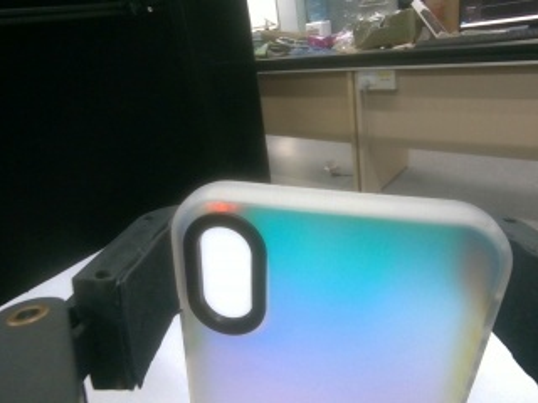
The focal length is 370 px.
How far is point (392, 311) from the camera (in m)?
0.079
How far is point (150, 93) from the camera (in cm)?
133.6
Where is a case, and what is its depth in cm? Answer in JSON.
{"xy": [353, 294], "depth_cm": 7.9}
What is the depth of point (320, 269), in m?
0.078
